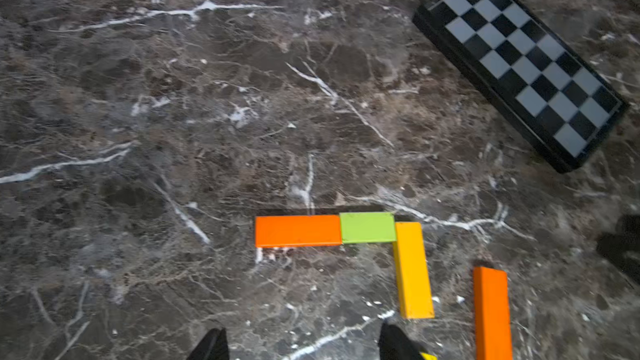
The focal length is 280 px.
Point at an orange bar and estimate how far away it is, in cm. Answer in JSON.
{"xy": [278, 230], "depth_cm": 28.3}
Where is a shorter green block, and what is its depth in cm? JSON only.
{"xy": [365, 226], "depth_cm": 29.5}
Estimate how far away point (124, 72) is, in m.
0.330
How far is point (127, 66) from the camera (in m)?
0.333
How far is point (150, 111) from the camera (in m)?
0.320
